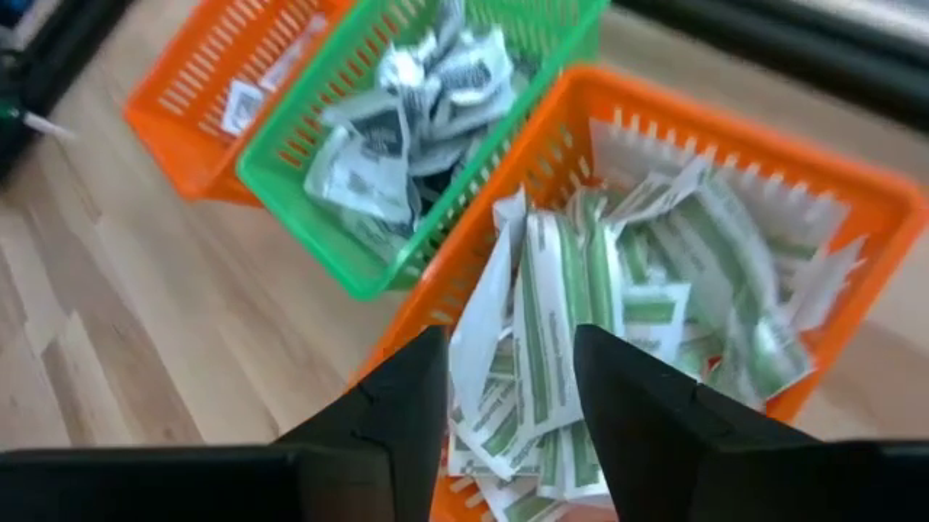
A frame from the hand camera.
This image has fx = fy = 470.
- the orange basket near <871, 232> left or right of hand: right
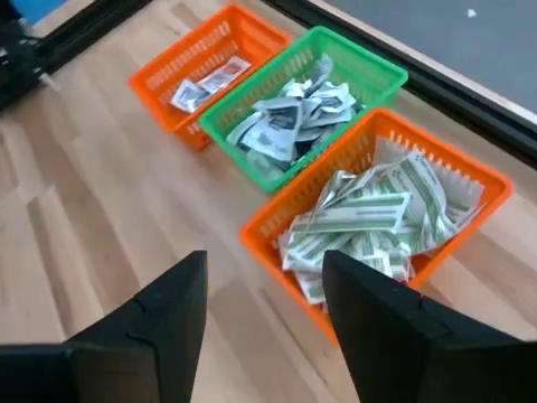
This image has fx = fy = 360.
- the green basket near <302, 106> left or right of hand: right
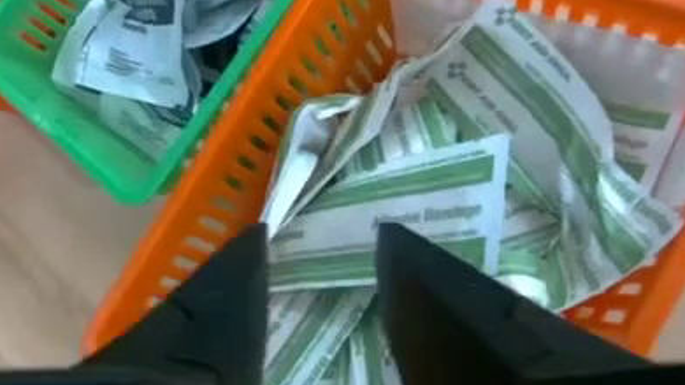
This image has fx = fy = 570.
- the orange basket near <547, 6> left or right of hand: right
